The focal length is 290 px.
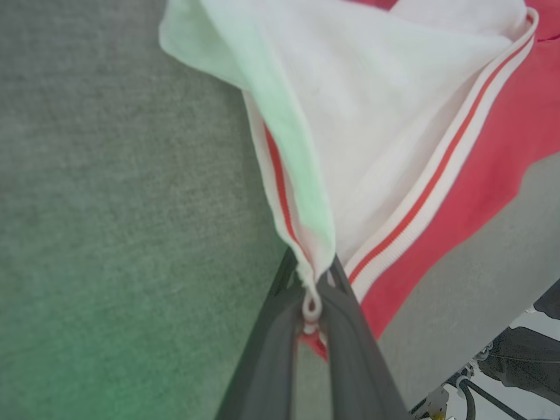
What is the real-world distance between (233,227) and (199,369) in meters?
0.050

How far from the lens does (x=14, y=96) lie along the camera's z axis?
2.88 inches

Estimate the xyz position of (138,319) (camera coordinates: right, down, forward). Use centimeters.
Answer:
(-4.2, 3.3, 9.1)

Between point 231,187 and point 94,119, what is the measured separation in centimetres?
3.9

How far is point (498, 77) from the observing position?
12.5 cm

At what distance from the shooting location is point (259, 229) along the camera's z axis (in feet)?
0.322

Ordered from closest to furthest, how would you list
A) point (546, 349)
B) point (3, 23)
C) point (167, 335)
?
point (3, 23), point (167, 335), point (546, 349)

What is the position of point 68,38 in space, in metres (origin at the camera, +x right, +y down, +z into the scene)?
(-0.053, -0.043, 0.075)

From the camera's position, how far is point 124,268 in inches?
3.43

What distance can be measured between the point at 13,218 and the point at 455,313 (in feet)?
0.694

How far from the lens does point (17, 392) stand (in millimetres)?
84

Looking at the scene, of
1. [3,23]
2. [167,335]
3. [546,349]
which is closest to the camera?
[3,23]

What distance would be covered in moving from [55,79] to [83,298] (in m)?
0.058

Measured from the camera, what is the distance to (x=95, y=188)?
0.082 metres

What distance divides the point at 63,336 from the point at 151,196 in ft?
0.149

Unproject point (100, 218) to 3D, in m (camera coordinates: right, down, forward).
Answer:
(-0.049, 0.002, 0.083)

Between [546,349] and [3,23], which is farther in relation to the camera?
[546,349]

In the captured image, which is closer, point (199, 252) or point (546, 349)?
point (199, 252)

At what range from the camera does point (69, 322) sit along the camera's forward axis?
8.5cm

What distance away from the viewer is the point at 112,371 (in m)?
0.092

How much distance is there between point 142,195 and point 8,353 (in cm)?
5.4

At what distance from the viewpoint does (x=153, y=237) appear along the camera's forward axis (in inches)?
3.48

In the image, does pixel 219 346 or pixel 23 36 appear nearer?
pixel 23 36
